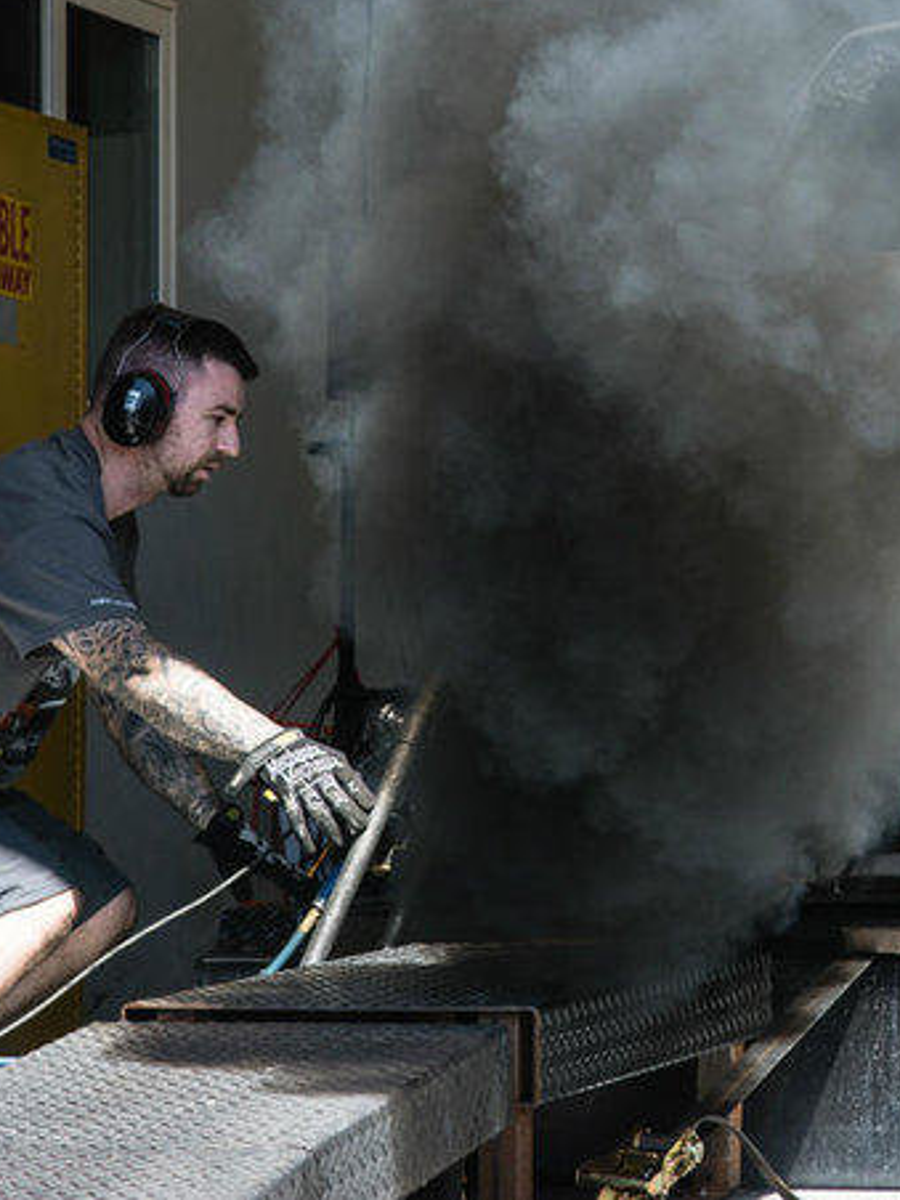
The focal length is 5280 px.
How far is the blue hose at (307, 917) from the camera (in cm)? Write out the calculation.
Edges: (339, 868), (267, 974)
Physical size ≈ 20.8 cm
Size in the image = √((339 − 267)² + (974 − 868)²) = 128 px
Distance = focal length × physical size ÷ size in the image = 5280 × 20.8 ÷ 128 = 858.0 cm
